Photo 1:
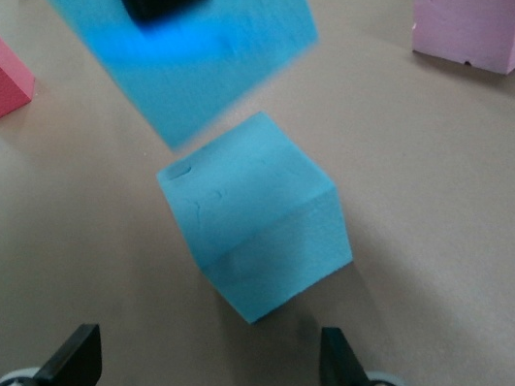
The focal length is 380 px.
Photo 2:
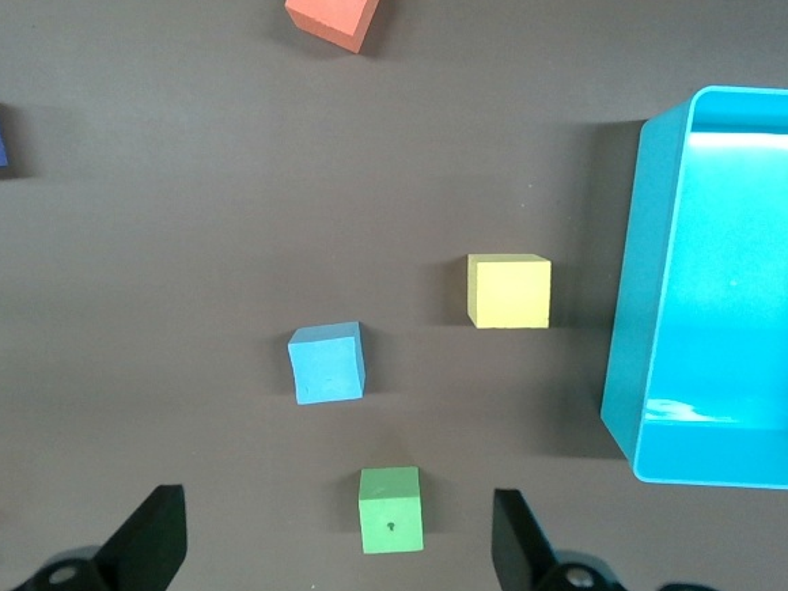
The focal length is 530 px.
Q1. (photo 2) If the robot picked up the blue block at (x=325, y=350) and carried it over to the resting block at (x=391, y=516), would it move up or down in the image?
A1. Down

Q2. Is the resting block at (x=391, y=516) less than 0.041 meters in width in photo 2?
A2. No

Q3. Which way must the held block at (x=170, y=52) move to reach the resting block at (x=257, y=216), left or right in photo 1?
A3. Right

